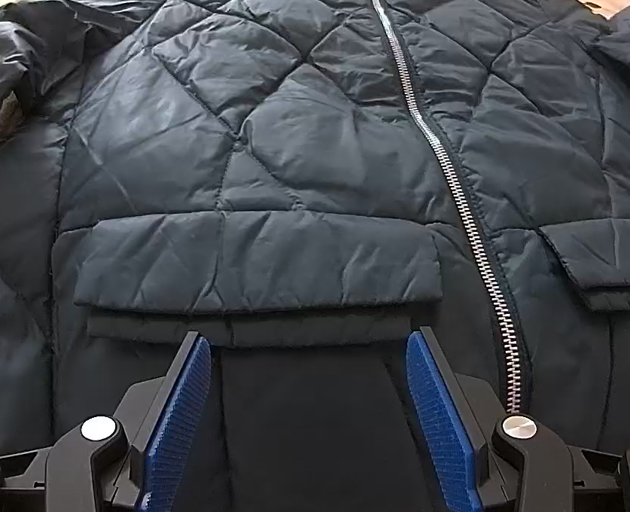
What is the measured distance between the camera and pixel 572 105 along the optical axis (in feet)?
0.936

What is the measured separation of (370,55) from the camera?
0.302 meters

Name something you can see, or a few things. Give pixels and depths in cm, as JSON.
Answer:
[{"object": "silver zipper", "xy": [472, 222], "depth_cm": 21.9}, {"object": "dark blue quilted jacket", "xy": [315, 110], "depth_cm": 23.5}]

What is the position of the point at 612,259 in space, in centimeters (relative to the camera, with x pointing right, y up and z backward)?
(14.8, -0.4, -19.5)

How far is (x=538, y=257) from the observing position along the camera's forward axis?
0.202 meters

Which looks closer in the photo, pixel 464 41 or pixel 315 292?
pixel 315 292

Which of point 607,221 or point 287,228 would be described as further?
point 607,221

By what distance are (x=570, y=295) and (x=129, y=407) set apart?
191 mm

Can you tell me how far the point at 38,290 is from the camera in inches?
7.13

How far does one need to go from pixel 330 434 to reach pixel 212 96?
0.182 meters

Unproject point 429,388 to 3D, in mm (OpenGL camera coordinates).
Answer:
(26, -30, -98)

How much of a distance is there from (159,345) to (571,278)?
0.184 m

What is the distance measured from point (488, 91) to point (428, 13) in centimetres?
11.1

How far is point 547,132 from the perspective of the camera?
0.257 metres

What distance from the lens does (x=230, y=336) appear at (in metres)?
0.163

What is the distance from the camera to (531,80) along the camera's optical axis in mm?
296

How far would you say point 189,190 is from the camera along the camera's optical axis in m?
0.195

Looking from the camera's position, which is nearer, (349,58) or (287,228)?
(287,228)
